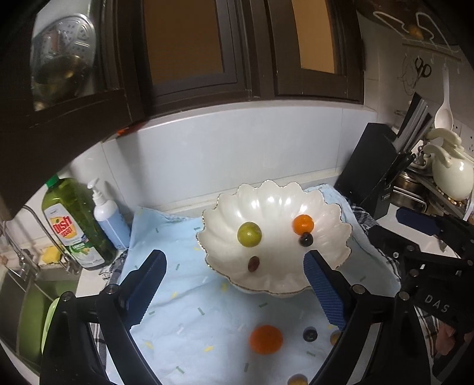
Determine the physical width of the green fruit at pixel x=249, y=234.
47 millimetres
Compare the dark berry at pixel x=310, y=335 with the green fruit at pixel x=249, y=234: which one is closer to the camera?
the dark berry
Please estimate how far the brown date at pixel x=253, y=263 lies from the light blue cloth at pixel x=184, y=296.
137 millimetres
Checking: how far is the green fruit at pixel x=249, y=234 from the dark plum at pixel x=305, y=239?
110 millimetres
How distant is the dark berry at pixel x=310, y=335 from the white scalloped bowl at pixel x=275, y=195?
310 millimetres
